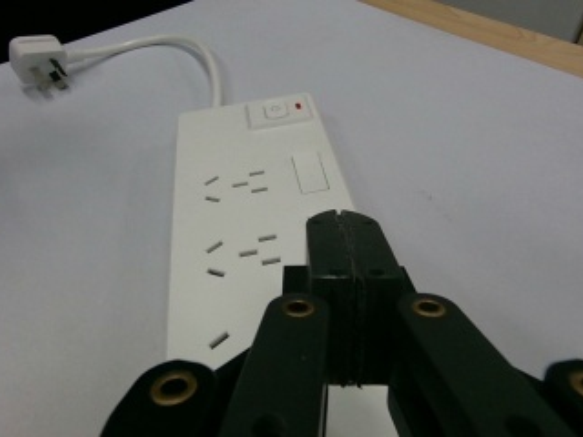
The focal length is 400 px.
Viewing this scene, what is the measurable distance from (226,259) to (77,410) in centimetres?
8.1

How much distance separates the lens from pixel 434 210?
0.677 feet

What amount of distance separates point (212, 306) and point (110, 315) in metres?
0.062

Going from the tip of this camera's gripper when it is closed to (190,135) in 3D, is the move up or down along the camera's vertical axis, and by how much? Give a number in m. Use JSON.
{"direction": "up", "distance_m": 0.055}

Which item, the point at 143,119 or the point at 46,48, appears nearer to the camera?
the point at 143,119

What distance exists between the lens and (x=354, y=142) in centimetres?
25.1

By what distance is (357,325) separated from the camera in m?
0.076

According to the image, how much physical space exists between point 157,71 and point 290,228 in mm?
240

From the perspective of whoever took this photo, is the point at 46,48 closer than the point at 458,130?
No

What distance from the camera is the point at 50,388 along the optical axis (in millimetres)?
163

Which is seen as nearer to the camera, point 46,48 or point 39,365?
point 39,365

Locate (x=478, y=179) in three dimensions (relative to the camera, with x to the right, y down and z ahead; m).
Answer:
(0.105, -0.022, 0.219)

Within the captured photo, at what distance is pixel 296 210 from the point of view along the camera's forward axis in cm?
18.2

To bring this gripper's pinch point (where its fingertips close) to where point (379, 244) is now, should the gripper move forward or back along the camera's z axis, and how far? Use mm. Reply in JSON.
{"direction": "back", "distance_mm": 27}

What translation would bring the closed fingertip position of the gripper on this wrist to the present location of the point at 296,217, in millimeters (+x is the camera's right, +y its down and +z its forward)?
(-10, -7, 68)

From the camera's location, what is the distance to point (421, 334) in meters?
0.062

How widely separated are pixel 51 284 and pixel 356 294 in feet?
0.591

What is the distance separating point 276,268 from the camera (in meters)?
0.162

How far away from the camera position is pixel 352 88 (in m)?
0.294

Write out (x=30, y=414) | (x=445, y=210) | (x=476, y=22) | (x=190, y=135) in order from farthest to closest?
(x=476, y=22) → (x=190, y=135) → (x=445, y=210) → (x=30, y=414)

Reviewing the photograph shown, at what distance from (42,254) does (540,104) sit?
317 millimetres

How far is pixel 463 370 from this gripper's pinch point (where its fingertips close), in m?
0.061

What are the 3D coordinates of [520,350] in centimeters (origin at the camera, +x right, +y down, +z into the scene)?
(9.1, 5.2, 15.3)

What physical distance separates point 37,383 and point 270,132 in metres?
0.161

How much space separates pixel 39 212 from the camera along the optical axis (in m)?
0.236

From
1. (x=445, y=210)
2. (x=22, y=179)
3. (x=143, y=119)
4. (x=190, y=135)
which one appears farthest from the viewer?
(x=143, y=119)

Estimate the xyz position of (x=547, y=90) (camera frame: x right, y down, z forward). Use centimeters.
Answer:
(17.9, -9.0, 26.9)
